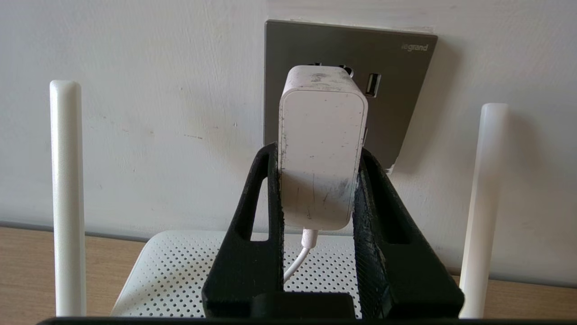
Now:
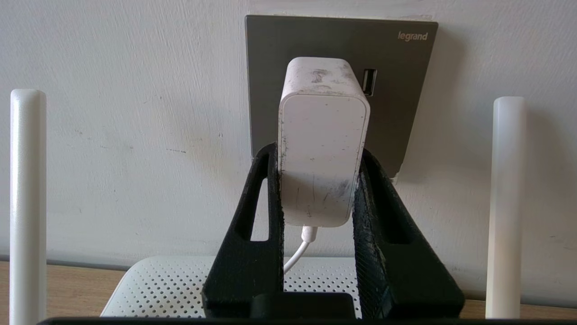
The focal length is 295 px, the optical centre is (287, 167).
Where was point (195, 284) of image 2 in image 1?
[209, 255]
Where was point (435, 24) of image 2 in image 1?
[435, 37]
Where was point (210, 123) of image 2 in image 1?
[226, 113]
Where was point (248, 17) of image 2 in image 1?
[268, 22]
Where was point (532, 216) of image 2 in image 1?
[508, 205]
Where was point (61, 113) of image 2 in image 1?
[87, 99]
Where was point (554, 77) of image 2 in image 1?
[536, 87]
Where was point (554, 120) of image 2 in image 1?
[534, 124]
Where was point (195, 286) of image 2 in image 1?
[209, 257]
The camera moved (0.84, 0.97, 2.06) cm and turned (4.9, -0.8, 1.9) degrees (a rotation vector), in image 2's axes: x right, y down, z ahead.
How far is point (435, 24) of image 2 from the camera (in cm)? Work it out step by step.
Same point in image 1: (435, 37)
Lens distortion: small
Corrected for the turn = (435, 37) rotated by (-4.9, 0.8, -1.9) degrees = (431, 61)
Disparity in y = 61 - 24 = 37 px
Pixels from centre = 61 - 167 = -106 px
Depth = (focal length · move down - pixels from centre · move ahead) / disparity = (295 · 0.97 - (-106) · 2.06) / 37 = (286.15 - (-218.36)) / 37 = 504.51 / 37 = 13.6 cm
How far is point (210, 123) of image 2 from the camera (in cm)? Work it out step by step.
Same point in image 1: (226, 113)
Lens distortion: small
Corrected for the turn = (226, 113) rotated by (-4.9, 0.8, -1.9) degrees = (230, 141)
Disparity in x = 230 - 210 = 20 px
Pixels from centre = 230 - 287 = -57 px
Depth = (focal length · move right - pixels from centre · move ahead) / disparity = (295 · 0.84 - (-57) · 2.06) / 20 = (247.8 - (-117.42)) / 20 = 365.22 / 20 = 18.3 cm
